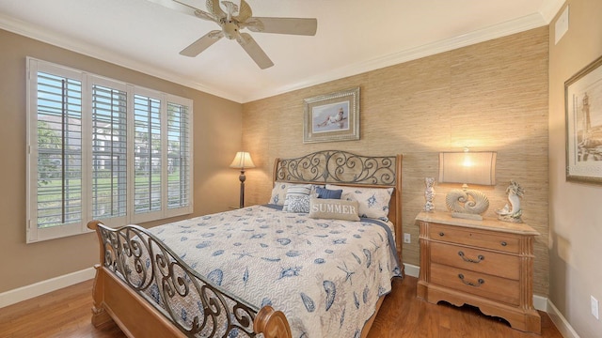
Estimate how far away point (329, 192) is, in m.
2.734
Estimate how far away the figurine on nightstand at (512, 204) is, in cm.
199.2
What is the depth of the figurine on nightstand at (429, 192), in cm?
245.9
